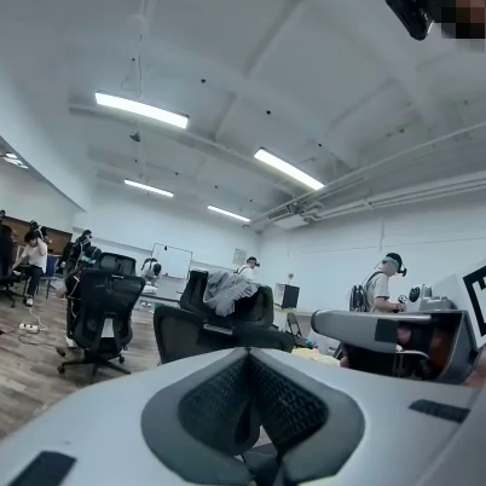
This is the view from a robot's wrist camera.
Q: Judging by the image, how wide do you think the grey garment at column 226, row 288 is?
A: 0.121 m wide.
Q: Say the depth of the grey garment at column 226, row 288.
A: Estimated at 0.493 m.
